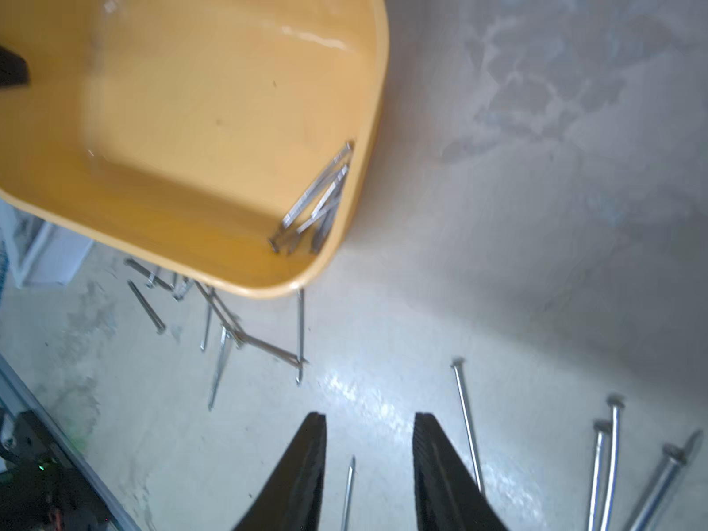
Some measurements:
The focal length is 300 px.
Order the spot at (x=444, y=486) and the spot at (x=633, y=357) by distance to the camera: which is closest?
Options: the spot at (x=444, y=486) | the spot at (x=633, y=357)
the spot at (x=444, y=486)
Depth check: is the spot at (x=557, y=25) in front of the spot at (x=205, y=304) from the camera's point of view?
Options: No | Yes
Yes
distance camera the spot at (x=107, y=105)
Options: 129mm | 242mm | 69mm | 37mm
242mm
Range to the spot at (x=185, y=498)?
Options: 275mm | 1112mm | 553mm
275mm
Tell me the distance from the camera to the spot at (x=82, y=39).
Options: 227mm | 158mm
227mm
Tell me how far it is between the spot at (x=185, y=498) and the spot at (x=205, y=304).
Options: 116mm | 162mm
162mm
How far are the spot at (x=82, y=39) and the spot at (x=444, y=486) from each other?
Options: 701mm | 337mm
337mm
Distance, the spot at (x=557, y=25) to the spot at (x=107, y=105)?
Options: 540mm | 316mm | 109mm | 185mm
316mm
